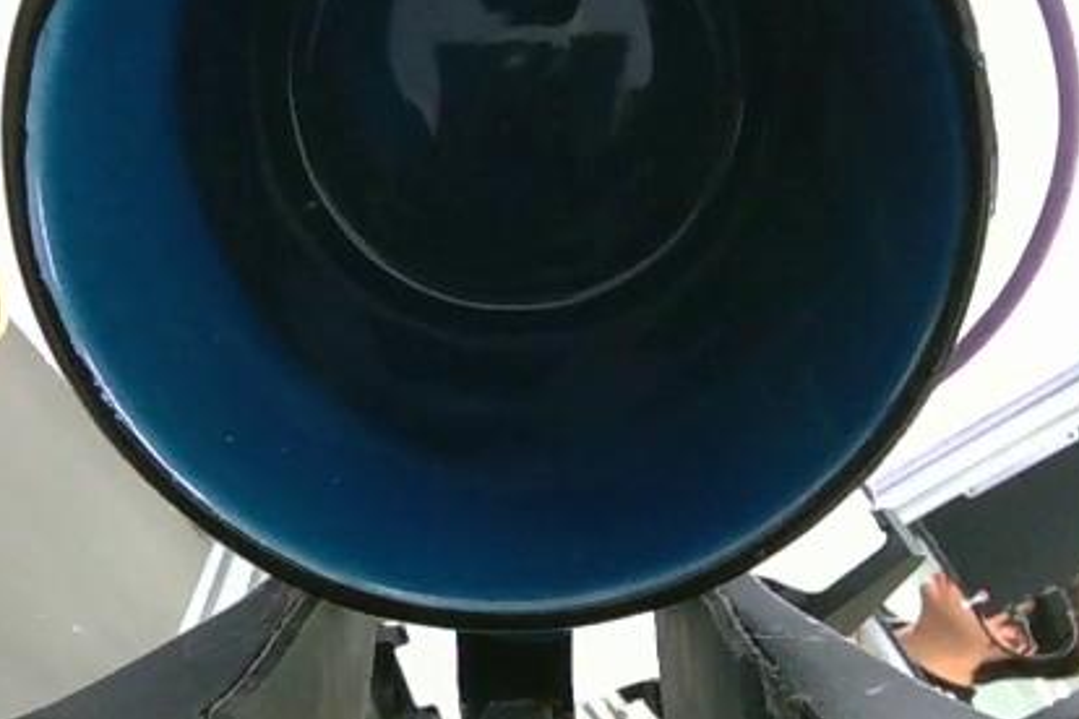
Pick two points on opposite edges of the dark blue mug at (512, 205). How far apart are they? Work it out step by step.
Real size: about 9.1 cm
Edge pixels: (11, 205), (989, 205)
Size in pixels = 989 - 11 = 978 px
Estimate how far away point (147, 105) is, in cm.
11.5
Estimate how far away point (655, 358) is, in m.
0.14
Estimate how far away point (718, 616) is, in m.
0.10
